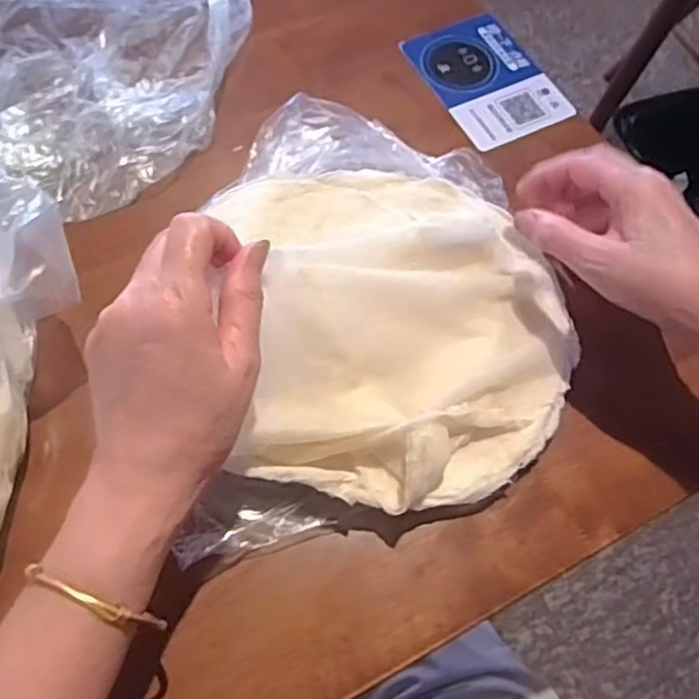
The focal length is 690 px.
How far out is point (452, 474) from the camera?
38.2cm

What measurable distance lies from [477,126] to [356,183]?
11.8 centimetres

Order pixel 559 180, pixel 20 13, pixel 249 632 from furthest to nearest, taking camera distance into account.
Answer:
pixel 20 13 > pixel 559 180 > pixel 249 632

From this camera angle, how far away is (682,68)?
1588mm

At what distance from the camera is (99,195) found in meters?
0.461

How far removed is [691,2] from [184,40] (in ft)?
3.619

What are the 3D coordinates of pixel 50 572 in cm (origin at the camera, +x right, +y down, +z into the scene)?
(-12.1, 8.9, 28.2)

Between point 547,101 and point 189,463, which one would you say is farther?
point 547,101

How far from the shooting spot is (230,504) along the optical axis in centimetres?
37.7

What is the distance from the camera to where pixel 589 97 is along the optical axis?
5.299 ft

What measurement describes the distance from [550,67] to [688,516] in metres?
1.080

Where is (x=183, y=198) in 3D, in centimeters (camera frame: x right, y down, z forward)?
(-11.6, -10.6, 47.2)

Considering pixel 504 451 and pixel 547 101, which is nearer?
pixel 504 451

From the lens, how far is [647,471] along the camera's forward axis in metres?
0.404

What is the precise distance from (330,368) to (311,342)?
0.018 m

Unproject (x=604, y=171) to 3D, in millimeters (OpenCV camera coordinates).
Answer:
(138, -98, 374)

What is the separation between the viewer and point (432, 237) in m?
0.414

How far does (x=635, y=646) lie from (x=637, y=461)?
79.7cm

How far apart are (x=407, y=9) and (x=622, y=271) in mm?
344

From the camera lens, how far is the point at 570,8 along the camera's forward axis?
1.717 m

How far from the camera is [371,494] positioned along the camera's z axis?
0.367 meters

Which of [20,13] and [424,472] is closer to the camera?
[424,472]

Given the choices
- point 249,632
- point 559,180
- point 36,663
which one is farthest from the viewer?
point 559,180
